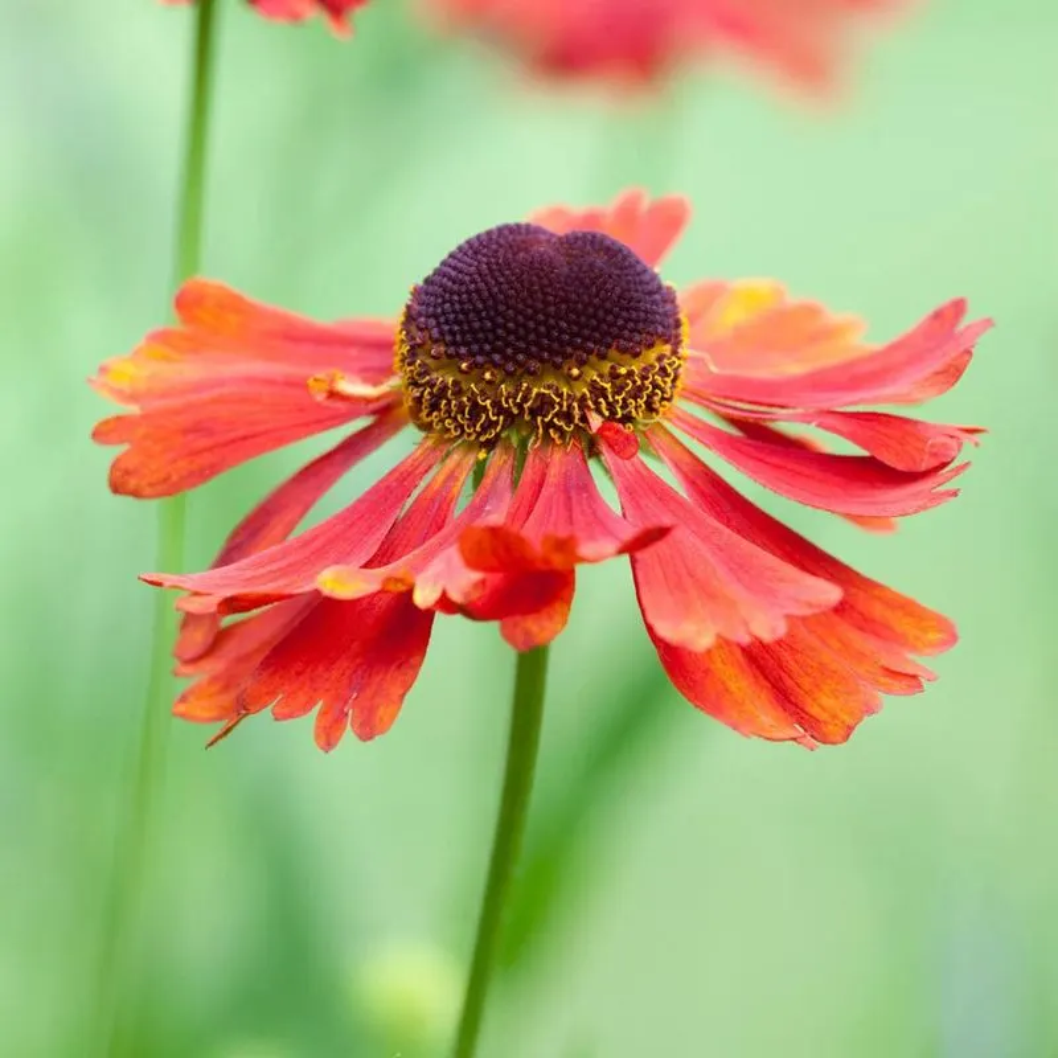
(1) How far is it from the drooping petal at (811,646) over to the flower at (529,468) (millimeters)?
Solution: roughly 24 mm
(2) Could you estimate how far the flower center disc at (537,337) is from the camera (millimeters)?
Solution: Close to 174 mm.
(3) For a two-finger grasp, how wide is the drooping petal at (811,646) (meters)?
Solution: Probably around 0.013 m.
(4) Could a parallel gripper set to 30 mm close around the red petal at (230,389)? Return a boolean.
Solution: true
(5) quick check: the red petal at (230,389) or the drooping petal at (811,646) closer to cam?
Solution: That would be the drooping petal.
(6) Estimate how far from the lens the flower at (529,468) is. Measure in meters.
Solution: Roughly 0.170 m from the viewpoint.
